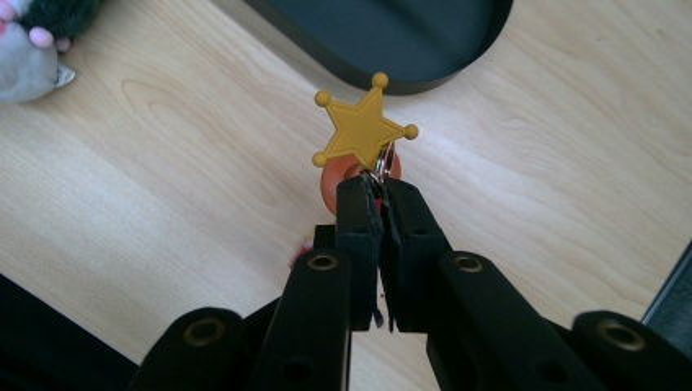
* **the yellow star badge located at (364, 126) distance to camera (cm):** 13
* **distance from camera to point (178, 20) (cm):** 23
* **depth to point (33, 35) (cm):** 19
